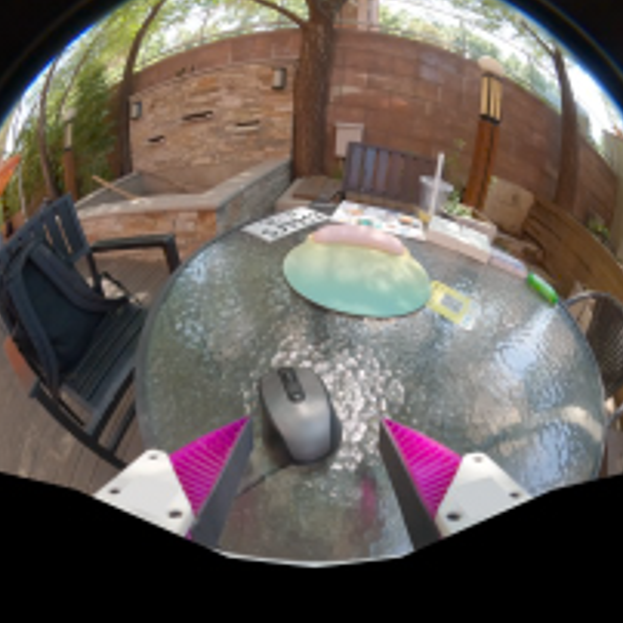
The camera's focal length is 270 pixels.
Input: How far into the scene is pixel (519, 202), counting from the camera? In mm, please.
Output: about 2538 millimetres
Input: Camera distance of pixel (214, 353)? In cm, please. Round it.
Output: about 27 centimetres
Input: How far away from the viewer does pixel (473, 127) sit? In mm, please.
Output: about 2285 millimetres
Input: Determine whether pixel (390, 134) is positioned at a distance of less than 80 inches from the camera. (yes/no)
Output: no
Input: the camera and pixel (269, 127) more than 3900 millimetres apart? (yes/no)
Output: no
